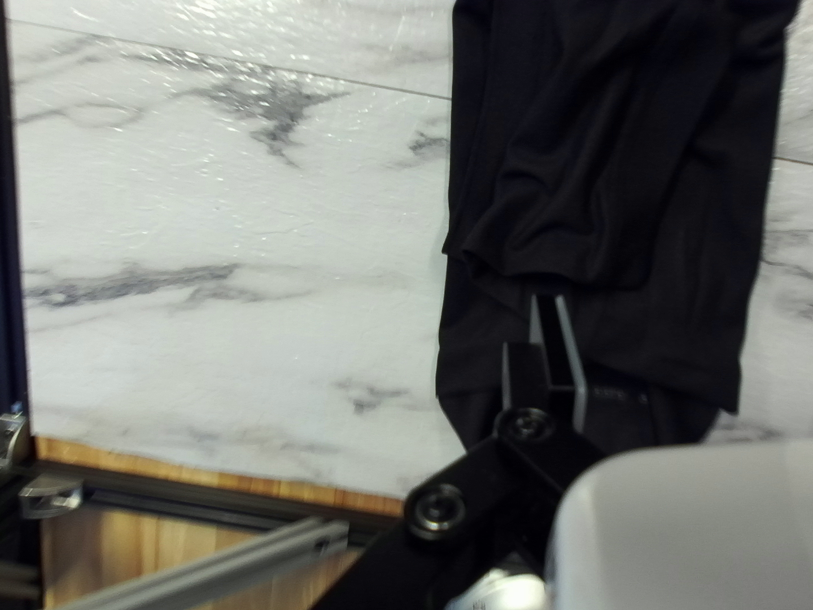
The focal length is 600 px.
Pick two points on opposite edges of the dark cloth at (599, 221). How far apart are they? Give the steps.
Actual size ≈ 18.4 cm
Opposite edges: (450, 214), (762, 229)
Size in pixels = √((762 − 450)² + (229 − 214)²) = 312 px
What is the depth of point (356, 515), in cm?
42.7
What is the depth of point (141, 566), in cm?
45.6
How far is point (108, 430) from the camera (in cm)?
41.5
